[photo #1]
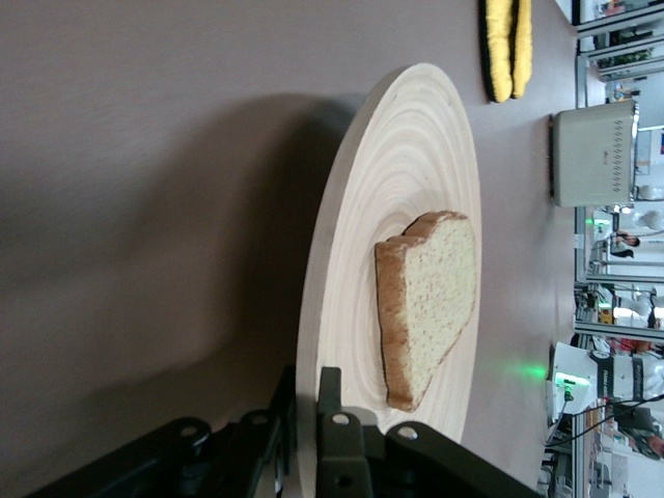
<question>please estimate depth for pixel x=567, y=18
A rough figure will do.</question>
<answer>About 129 cm.</answer>
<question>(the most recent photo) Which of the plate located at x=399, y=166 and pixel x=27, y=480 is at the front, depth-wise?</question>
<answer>Pixel x=27, y=480.</answer>
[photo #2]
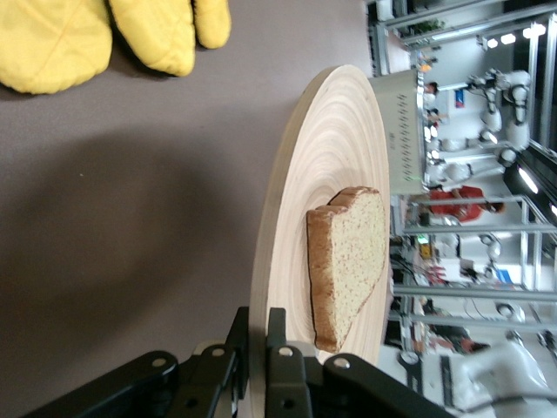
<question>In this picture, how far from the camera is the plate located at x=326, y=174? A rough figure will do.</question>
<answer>About 25 cm.</answer>
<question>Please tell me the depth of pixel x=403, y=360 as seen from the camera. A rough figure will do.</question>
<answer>About 83 cm.</answer>
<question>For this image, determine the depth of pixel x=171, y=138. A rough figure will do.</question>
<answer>About 27 cm.</answer>
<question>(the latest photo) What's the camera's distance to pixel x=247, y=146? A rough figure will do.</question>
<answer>About 38 cm.</answer>
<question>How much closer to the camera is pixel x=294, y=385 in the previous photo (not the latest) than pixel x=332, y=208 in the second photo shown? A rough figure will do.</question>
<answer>10 cm.</answer>
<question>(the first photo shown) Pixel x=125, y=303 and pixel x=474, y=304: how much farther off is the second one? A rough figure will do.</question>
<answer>About 20 cm.</answer>
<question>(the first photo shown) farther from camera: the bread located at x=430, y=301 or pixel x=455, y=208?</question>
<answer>Pixel x=455, y=208.</answer>
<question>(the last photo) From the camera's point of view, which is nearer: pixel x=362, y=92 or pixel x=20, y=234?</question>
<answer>Pixel x=20, y=234.</answer>
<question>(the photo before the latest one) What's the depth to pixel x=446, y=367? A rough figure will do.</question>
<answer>About 33 cm.</answer>
